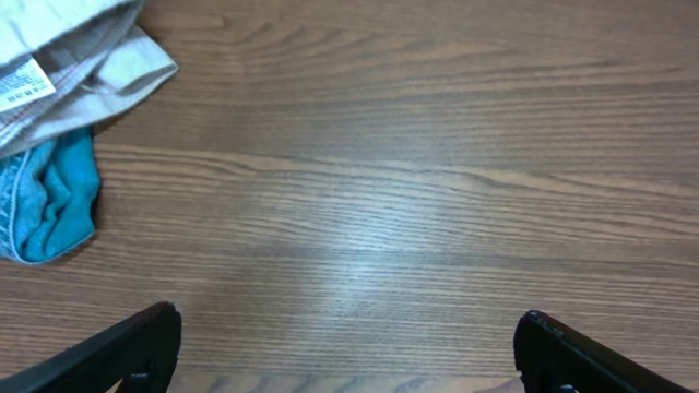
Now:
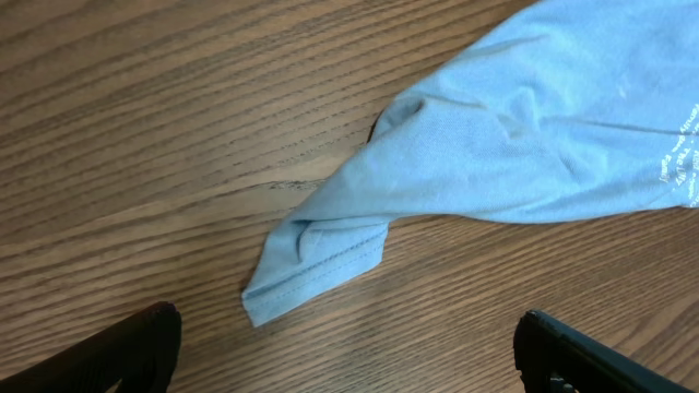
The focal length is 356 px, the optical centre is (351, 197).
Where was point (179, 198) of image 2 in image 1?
[423, 164]
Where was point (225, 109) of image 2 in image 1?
[462, 124]
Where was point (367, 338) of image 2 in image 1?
[509, 294]
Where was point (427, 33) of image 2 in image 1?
[598, 117]
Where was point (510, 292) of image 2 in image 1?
[617, 308]
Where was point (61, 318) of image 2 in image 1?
[345, 205]
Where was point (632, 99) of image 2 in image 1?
out of view
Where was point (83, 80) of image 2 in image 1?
[392, 84]
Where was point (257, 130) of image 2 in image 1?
[476, 142]
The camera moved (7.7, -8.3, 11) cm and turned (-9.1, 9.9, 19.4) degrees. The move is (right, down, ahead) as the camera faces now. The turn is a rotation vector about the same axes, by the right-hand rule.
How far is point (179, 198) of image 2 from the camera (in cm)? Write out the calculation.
In image 1: (423, 164)
Lens distortion: small
Corrected for the turn = (423, 164) rotated by (9.1, -9.9, -19.4) degrees = (338, 95)
Shift in x = 338 - 179 = 159 px
Pixels from centre = 338 - 351 = -13 px
Depth = (focal length * move right - pixels from centre * move ahead) / shift = (356 * 7.7 - (-13) * 11) / 159 = (2741.2 - (-143)) / 159 = 2884.2 / 159 = 18.1 cm
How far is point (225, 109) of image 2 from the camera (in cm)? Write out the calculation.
In image 1: (462, 124)
Lens distortion: small
Corrected for the turn = (462, 124) rotated by (9.1, -9.9, -19.4) degrees = (362, 43)
Shift in x = 362 - 225 = 137 px
Pixels from centre = 362 - 351 = 11 px
Depth = (focal length * move right - pixels from centre * move ahead) / shift = (356 * 7.7 - 11 * 11) / 137 = (2741.2 - 121) / 137 = 2620.2 / 137 = 19.1 cm
